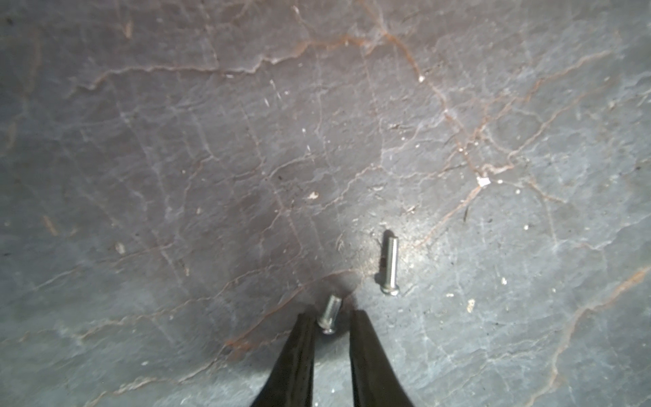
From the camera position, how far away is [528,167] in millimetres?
97

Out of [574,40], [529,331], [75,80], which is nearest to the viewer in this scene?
[75,80]

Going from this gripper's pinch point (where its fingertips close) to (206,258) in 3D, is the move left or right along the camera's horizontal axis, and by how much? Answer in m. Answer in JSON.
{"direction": "left", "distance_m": 0.045}

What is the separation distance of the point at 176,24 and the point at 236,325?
101mm

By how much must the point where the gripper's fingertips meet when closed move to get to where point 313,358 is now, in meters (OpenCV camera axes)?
(-0.006, 0.014, 0.002)

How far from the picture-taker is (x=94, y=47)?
2.69 inches

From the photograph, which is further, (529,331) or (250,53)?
(529,331)

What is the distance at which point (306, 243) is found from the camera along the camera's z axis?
0.09 meters

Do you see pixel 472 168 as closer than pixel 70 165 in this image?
No

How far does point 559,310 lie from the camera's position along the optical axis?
0.378ft

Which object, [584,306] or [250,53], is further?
[584,306]

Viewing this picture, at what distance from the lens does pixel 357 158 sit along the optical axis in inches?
3.39

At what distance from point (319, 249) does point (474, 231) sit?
0.07 meters

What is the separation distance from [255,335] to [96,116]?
0.300 feet

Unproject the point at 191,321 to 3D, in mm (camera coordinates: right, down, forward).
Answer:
(-53, 45, 89)

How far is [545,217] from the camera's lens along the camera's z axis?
10.3 centimetres

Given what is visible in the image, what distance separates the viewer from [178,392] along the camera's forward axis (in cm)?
9.4

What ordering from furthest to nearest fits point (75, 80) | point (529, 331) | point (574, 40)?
point (529, 331)
point (574, 40)
point (75, 80)

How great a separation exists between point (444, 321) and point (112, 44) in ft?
0.52

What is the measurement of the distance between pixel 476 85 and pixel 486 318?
0.10 metres

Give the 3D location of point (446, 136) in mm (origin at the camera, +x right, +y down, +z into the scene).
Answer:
(47, -22, 89)

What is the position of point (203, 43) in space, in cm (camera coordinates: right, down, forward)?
(-4.0, -4.6, 7.2)

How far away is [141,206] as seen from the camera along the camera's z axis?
0.08 metres

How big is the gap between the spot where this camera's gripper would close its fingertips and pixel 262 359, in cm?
3.1

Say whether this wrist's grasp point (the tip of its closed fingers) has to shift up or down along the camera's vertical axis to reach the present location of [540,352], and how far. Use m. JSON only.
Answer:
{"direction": "down", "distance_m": 0.026}

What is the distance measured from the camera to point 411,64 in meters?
0.08
